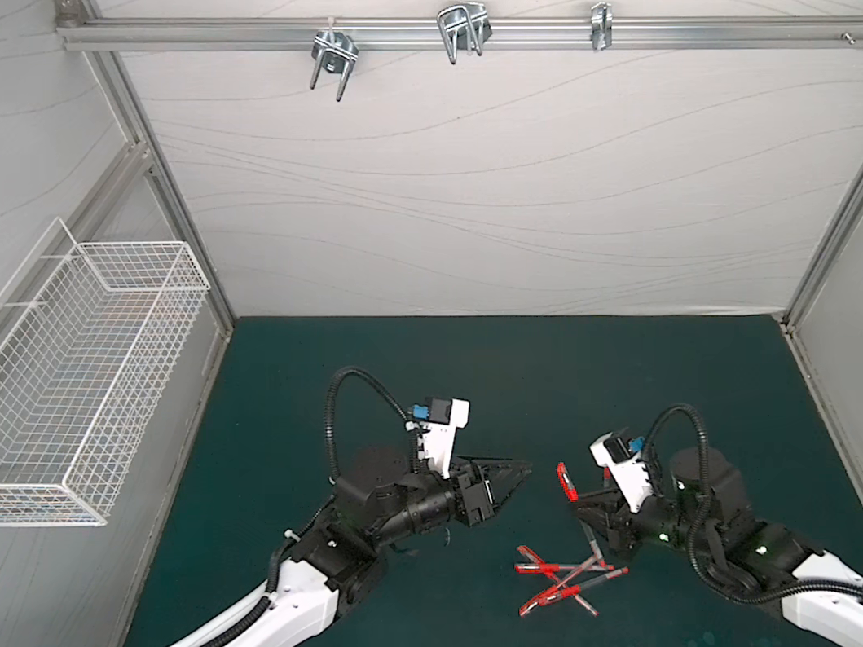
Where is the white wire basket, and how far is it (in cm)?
(37, 418), 69.0 cm
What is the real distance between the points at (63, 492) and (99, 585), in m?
0.401
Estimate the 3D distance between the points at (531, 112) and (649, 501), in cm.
61.0
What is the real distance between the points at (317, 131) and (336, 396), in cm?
56.7
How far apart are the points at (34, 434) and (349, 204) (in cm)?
59.6
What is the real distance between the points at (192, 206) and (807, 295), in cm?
118.5
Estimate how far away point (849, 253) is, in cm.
111.6
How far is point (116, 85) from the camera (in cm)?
86.8
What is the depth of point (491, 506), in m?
0.680
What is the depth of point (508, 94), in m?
0.903
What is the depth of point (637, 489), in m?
0.705
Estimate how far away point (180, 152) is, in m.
0.978
